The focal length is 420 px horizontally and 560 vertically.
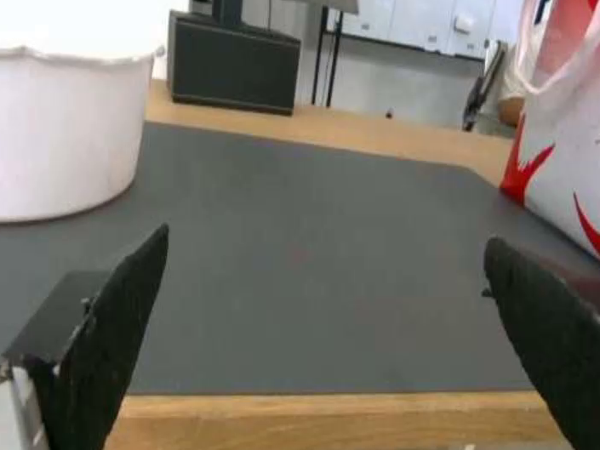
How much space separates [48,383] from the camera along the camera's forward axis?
0.241 feet

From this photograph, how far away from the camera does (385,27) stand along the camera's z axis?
2851 mm

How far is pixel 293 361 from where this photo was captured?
0.224m

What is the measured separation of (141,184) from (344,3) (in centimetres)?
158.5

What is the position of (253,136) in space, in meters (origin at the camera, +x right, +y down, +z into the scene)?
(-0.060, -0.086, 0.540)

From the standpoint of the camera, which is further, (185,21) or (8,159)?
(185,21)

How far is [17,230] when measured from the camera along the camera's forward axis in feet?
0.869

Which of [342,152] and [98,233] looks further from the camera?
[342,152]

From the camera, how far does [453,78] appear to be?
3.339 meters

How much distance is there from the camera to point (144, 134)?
462mm

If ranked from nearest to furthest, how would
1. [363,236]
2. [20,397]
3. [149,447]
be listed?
1. [20,397]
2. [149,447]
3. [363,236]

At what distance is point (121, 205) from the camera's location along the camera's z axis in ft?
1.057

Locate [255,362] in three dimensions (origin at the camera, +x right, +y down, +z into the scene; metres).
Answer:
(-0.023, 0.055, 0.217)

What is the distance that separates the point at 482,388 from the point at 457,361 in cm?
1.9

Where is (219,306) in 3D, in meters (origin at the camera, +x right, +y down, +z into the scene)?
(-0.048, 0.037, 0.246)

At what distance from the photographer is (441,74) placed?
10.852ft

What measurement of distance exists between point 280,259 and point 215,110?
0.406 m

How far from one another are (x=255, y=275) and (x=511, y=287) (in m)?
0.189

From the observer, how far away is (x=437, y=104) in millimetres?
3385

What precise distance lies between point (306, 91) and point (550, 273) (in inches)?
119.62

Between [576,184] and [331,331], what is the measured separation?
311 mm

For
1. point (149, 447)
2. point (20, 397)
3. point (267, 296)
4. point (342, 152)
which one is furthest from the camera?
point (342, 152)

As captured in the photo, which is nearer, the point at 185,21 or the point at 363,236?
the point at 363,236
